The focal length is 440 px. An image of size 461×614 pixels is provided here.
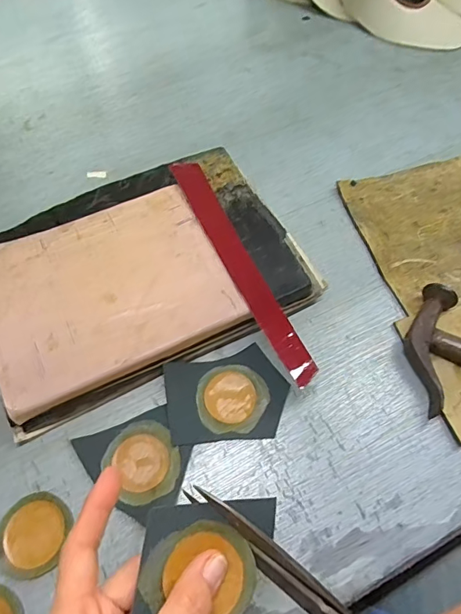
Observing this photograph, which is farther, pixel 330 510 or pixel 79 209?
pixel 79 209

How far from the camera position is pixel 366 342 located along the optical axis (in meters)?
0.421

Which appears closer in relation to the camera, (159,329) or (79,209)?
(159,329)

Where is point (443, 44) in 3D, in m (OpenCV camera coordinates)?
(0.315, -0.387, 0.652)

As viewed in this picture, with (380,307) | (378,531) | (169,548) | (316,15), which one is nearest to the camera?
(169,548)

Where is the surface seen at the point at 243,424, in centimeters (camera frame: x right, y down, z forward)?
(1.1, 10.2, 38.3)

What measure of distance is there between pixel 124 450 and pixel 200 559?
0.475 ft

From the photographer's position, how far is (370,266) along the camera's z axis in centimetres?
46.0

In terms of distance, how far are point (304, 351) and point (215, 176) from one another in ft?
0.686

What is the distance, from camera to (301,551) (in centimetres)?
34.0

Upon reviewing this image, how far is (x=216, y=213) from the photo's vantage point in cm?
43.9

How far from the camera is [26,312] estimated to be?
0.392 m

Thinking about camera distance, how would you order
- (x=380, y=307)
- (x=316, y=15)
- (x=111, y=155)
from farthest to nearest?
(x=316, y=15) > (x=111, y=155) > (x=380, y=307)

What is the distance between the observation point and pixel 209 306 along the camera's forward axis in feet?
1.296

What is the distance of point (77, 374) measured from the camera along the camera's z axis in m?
0.366

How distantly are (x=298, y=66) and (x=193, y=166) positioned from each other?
0.905 ft

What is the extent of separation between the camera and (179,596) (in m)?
0.231

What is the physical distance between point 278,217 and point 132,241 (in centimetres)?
16.1

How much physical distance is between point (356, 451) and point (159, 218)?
283 millimetres

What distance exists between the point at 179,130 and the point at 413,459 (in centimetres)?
46.0

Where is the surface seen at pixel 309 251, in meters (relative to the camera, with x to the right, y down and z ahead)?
(0.084, -0.059, 0.466)

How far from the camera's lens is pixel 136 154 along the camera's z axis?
0.544 metres
